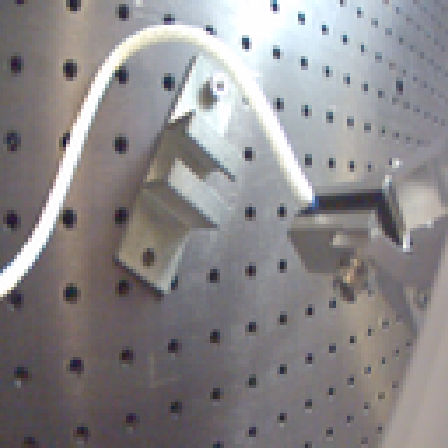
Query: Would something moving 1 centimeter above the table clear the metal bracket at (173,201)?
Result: Nope
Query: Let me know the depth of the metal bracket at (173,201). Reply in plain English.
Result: From the viewpoint of this photo, the metal bracket at (173,201) is 15.9 centimeters away.
